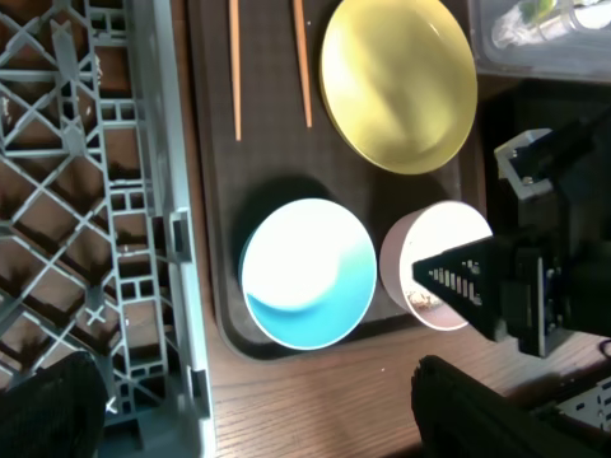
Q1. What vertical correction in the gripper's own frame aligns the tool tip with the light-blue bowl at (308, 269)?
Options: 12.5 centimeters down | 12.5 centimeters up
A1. 12.5 centimeters down

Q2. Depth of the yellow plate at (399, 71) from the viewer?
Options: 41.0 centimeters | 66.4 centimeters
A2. 41.0 centimeters

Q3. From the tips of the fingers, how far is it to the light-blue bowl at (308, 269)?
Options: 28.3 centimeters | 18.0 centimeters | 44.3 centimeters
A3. 28.3 centimeters

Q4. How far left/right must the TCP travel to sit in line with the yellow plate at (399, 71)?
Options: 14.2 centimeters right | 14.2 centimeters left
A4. 14.2 centimeters right

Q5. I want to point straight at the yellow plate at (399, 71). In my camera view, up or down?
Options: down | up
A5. up

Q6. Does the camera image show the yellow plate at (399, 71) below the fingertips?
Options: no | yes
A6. no

